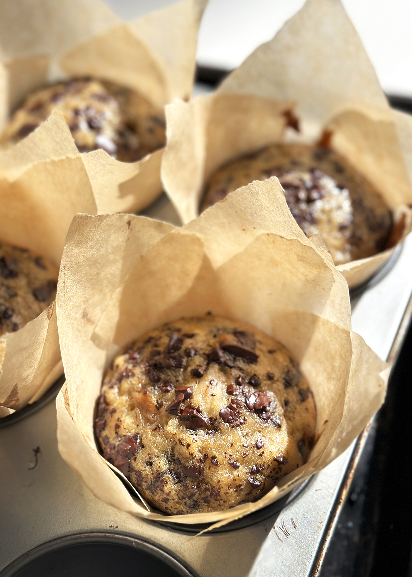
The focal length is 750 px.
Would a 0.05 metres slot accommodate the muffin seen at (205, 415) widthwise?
no
